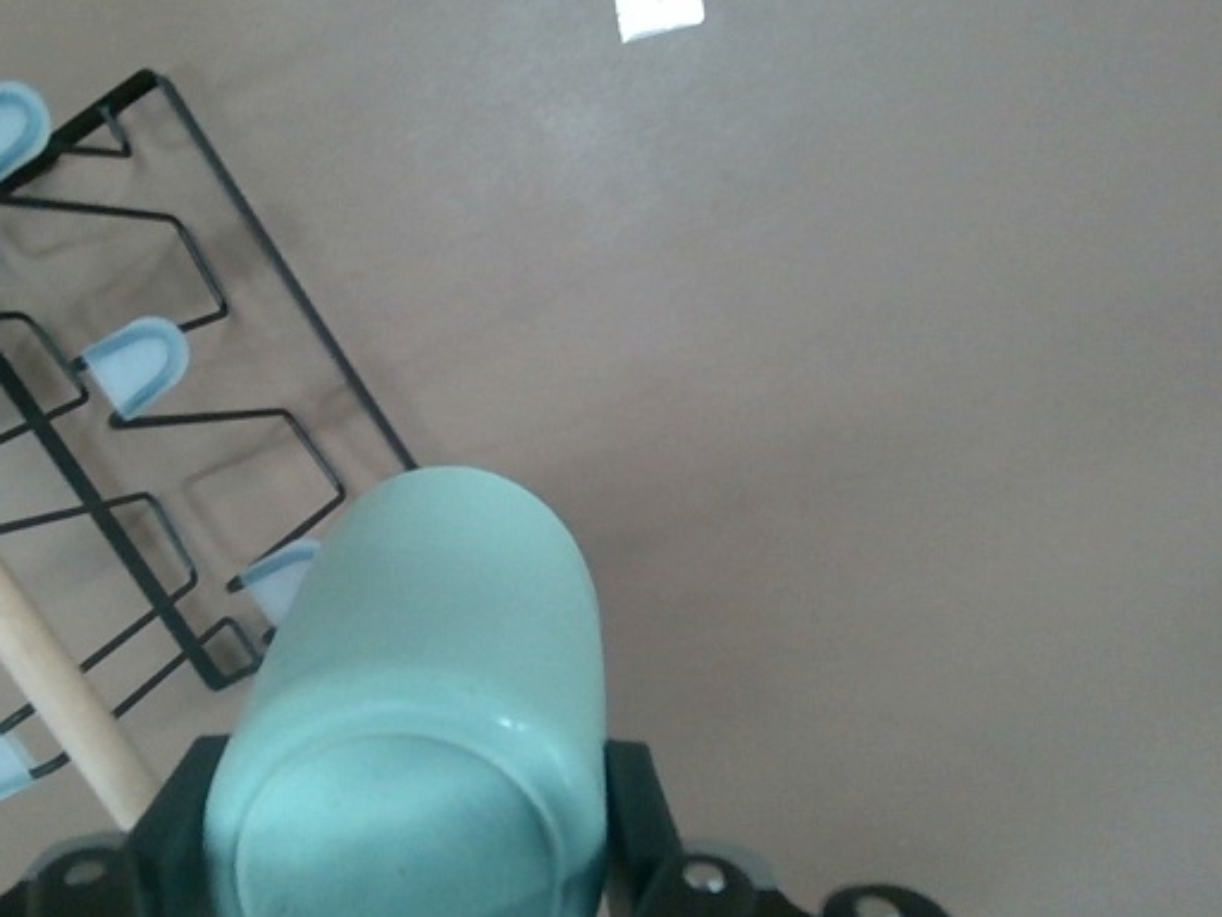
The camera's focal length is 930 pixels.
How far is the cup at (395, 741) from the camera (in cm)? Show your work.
Actual size ≈ 5.2 cm
Opposite edges: (230, 741), (605, 741)
Size in pixels = 605 - 230 = 375 px
Distance = focal length × actual size / size in pixels = 930 × 5.2 / 375 = 12.9 cm
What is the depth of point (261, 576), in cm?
28.2
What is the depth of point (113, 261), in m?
0.386
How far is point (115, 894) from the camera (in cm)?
10.9
